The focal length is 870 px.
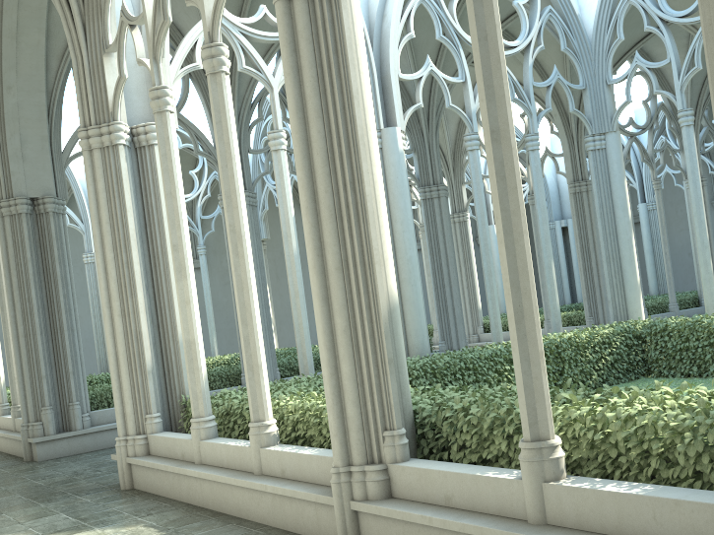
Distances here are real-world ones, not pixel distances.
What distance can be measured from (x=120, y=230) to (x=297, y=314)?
8.32 ft

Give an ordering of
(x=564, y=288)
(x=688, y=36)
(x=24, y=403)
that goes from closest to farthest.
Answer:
(x=24, y=403), (x=688, y=36), (x=564, y=288)

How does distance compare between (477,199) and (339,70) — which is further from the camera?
(477,199)

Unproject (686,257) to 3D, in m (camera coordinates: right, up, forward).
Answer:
(12.68, 0.38, 33.36)

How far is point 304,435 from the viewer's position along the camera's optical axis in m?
7.91

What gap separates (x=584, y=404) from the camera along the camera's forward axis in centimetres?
516

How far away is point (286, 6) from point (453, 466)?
10.8 feet

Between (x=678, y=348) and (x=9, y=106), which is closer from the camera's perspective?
(x=678, y=348)

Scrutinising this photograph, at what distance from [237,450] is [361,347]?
2393mm

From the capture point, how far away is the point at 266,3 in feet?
50.7

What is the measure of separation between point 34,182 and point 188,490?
24.1 feet

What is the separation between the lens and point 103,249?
9879 millimetres

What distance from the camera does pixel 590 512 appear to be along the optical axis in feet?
14.3

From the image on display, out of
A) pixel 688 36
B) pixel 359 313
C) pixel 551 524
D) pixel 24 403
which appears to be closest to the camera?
pixel 551 524

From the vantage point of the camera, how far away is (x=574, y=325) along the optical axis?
22.4 m

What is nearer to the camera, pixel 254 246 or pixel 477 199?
pixel 477 199

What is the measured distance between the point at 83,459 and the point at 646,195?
22.4 metres

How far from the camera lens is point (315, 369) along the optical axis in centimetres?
1702

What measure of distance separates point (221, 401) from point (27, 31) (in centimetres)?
762

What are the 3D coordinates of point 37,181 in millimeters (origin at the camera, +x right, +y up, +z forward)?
(-5014, 1342, 13899)

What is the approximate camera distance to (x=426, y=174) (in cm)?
1853

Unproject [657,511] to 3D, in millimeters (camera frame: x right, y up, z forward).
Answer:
(1406, -1143, 4020)

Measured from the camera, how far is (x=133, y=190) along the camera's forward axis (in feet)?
32.7
